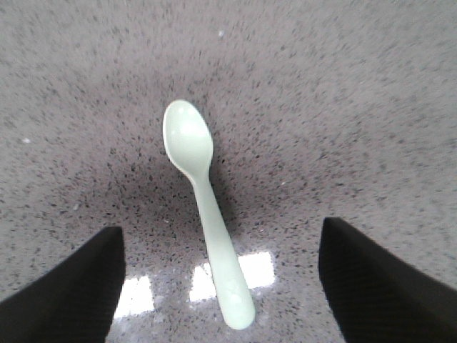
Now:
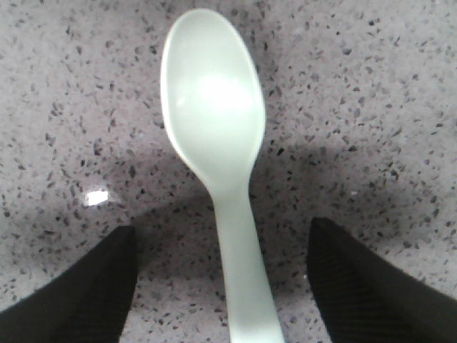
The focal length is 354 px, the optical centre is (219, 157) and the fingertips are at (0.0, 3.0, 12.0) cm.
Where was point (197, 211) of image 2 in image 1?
[185, 195]
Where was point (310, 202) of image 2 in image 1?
[242, 185]
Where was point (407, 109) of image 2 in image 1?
[280, 136]
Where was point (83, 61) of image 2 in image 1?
[125, 127]
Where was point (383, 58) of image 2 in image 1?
[263, 114]
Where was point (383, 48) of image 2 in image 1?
[262, 110]
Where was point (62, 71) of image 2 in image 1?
[115, 133]
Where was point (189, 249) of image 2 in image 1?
[182, 215]
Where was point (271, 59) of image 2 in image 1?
[213, 119]
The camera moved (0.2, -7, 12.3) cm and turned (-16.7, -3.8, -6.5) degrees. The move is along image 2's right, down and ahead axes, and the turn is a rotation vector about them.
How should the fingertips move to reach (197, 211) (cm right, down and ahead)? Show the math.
In image 1: (185, 195)
Lens distortion: small
Without the rotation = (185, 195) rotated by (16.7, 3.8, 6.5) degrees = (210, 88)
Parallax in y = 88 - 211 = -123 px
Pixels from centre = 88 - 157 = -69 px
Depth = (focal length * move down - pixels from centre * move ahead) / parallax = (354 * (-7) - (-69) * 12.3) / (-123) = (-2478 - (-848.7)) / (-123) = -1629.3 / (-123) = 13.2 cm
Right of the camera = (x - centre x) * depth / focal length = (197 - 219) * 13.2 / 354 = -0.8 cm
Down from the camera = (y - centre y) * depth / focal length = (211 - 157) * 13.2 / 354 = 2.0 cm
From the fingertips = (right, down, depth) - fingertips = (-0.8, 2.0, 13.2) - (0.0, 3.0, 12.0) = (-0.8, -1.0, 1.2) cm
Between the fingers? no
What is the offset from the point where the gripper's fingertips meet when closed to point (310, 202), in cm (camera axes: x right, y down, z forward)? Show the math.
In image 1: (242, 185)
Lens distortion: small
Without the rotation = (242, 185) rotated by (16.7, 3.8, 6.5) degrees = (269, 85)
Parallax in y = 85 - 202 = -117 px
Pixels from centre = 85 - 157 = -72 px
Depth = (focal length * move down - pixels from centre * move ahead) / parallax = (354 * (-7) - (-72) * 12.3) / (-117) = (-2478 - (-885.6)) / (-117) = -1592.4 / (-117) = 13.6 cm
Right of the camera = (x - centre x) * depth / focal length = (310 - 219) * 13.6 / 354 = 3.5 cm
Down from the camera = (y - centre y) * depth / focal length = (202 - 157) * 13.6 / 354 = 1.7 cm
From the fingertips = (right, down, depth) - fingertips = (3.5, 1.7, 13.6) - (0.0, 3.0, 12.0) = (3.5, -1.3, 1.6) cm
Between the fingers? no
